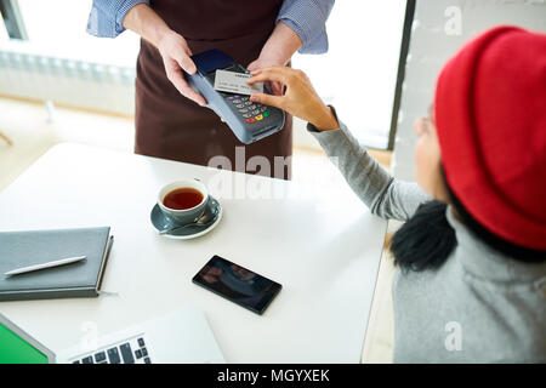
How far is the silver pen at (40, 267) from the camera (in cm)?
75.0
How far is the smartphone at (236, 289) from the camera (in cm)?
74.9
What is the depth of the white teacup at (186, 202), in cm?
82.7
